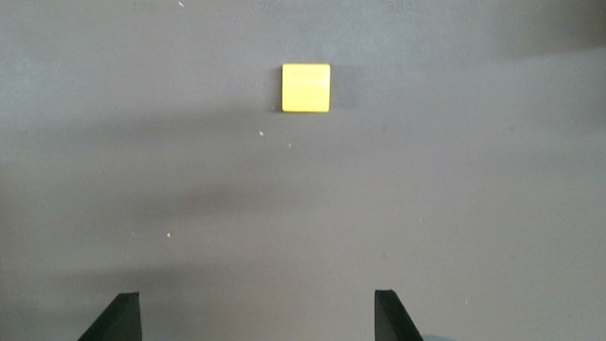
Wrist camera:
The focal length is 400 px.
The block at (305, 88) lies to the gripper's right.
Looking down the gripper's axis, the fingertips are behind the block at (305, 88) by 265 millimeters.
